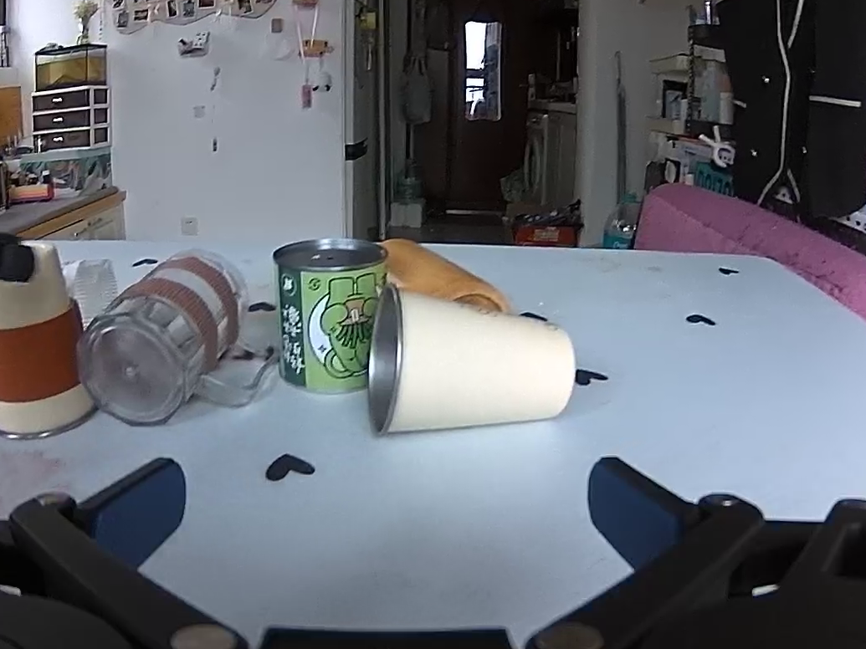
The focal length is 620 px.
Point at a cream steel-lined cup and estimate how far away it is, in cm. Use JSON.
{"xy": [471, 360], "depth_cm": 31.3}
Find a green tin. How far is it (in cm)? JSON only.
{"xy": [330, 314], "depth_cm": 37.0}
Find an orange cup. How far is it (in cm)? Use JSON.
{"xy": [442, 277], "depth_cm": 39.2}
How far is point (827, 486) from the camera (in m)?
0.27
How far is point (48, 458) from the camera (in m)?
0.30
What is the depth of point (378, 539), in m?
0.26
